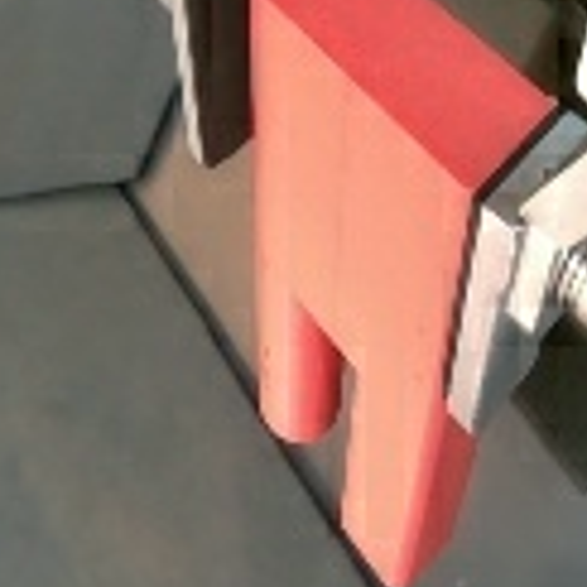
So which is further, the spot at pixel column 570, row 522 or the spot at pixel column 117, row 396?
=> The spot at pixel column 117, row 396.
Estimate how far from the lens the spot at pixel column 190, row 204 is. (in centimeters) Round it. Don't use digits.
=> Forty-seven centimetres.
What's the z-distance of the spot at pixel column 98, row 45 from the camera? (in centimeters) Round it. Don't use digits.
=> Forty-six centimetres.
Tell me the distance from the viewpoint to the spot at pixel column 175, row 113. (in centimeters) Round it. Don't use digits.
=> Forty-seven centimetres.
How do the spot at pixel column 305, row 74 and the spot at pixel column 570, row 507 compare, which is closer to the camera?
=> The spot at pixel column 305, row 74.
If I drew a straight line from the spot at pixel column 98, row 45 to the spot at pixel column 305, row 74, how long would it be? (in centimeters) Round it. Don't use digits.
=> Thirty-five centimetres.
